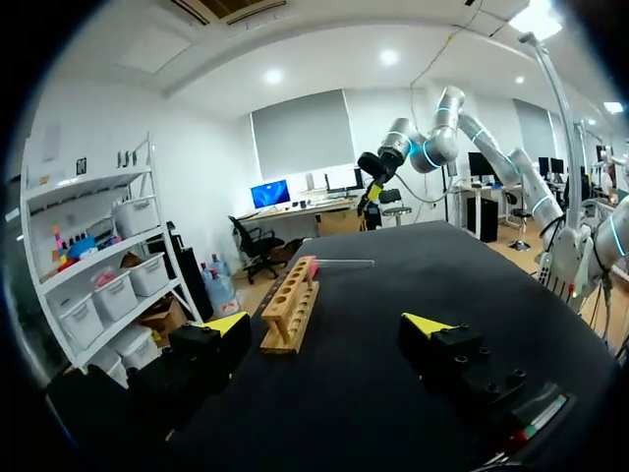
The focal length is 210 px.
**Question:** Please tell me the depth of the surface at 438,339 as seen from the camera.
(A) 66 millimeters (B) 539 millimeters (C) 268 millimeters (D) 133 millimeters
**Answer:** A

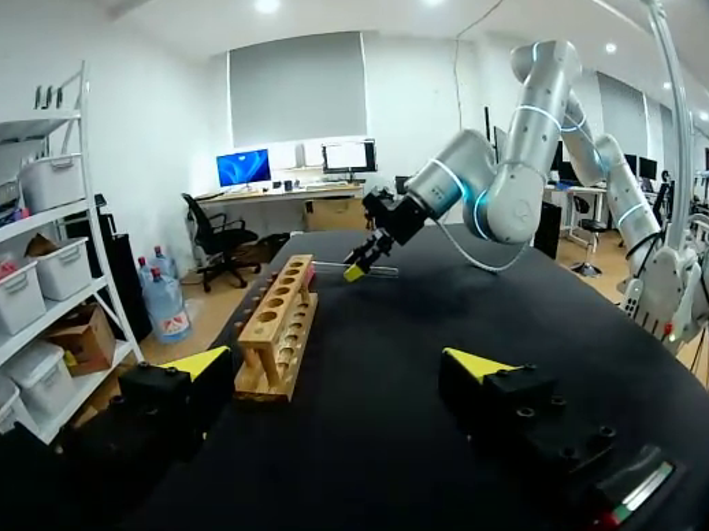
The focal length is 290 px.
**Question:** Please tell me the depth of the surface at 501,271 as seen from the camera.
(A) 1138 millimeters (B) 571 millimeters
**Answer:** B

